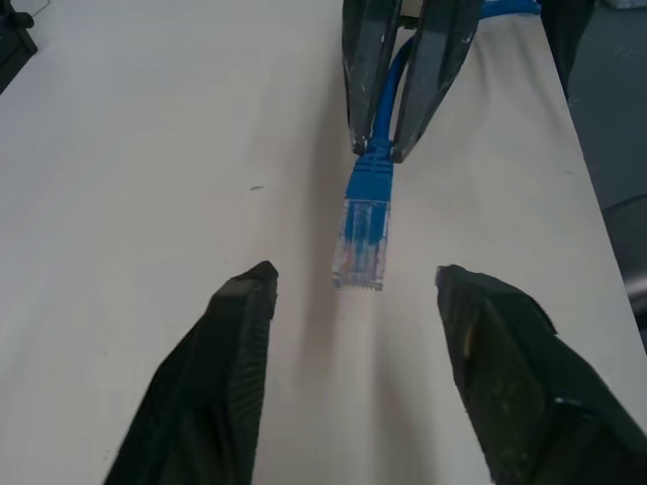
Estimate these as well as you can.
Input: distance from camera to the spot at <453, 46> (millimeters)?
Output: roughly 108 mm
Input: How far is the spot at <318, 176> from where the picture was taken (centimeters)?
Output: roughly 20.2 cm
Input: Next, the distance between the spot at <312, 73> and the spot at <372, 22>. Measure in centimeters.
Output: roughly 14.9 cm
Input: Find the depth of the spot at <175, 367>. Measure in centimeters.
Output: roughly 6.6 cm
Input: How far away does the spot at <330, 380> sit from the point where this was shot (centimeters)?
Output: roughly 14.3 cm
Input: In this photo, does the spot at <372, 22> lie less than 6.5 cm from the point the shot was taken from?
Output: no
